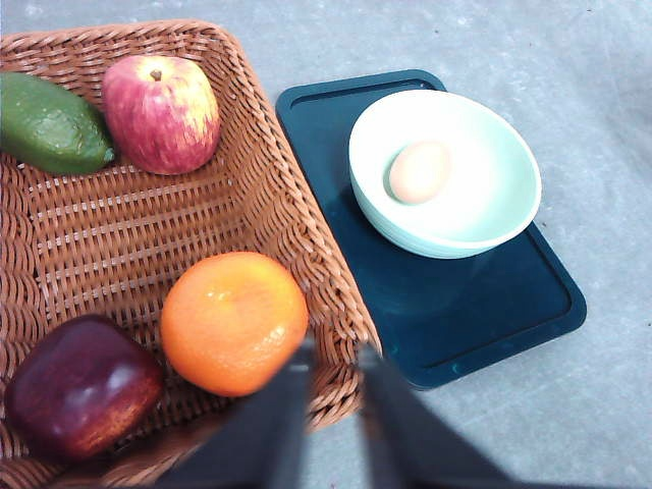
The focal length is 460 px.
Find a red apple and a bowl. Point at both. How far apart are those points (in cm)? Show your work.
Red apple: pixel (161, 114), depth ≈ 27.8 cm
Bowl: pixel (487, 201), depth ≈ 35.7 cm
Offset in the image plane ≈ 22.5 cm
Depth offset = 35.7 − 27.8 = 7.9 cm
Total distance = √(offset in the image plane² + depth offset²) = √(22.5² + 7.9²) = 23.8 cm
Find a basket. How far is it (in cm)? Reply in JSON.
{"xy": [100, 243], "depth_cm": 29.6}
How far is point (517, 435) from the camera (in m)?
0.297
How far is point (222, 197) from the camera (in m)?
0.332
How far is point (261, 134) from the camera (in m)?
0.308
